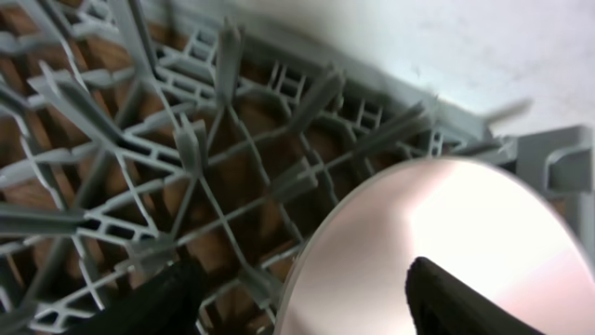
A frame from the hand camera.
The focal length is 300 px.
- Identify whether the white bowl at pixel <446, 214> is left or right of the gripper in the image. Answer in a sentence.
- To bring the tool in line with the white bowl at pixel <446, 214>, nudge it right.
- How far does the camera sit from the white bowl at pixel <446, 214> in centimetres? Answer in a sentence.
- Along the camera's viewing axis, the white bowl at pixel <446, 214> is 12.6 centimetres out.
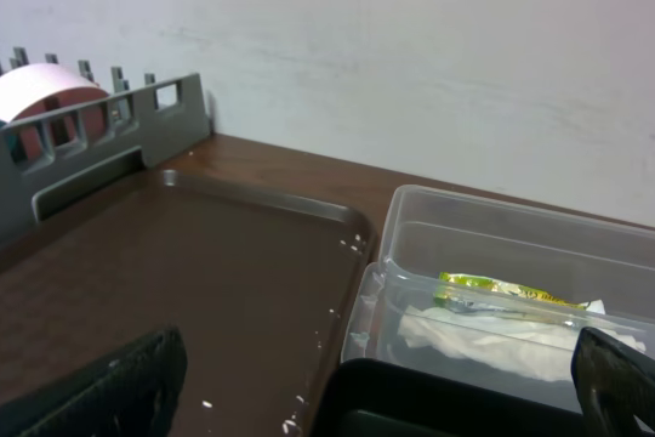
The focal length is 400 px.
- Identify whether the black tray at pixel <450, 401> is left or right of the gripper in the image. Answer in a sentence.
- To bring the tool in line with the black tray at pixel <450, 401>, nudge it right.
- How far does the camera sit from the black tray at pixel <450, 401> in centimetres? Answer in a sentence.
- Along the camera's viewing axis, the black tray at pixel <450, 401> is 24.4 centimetres out.
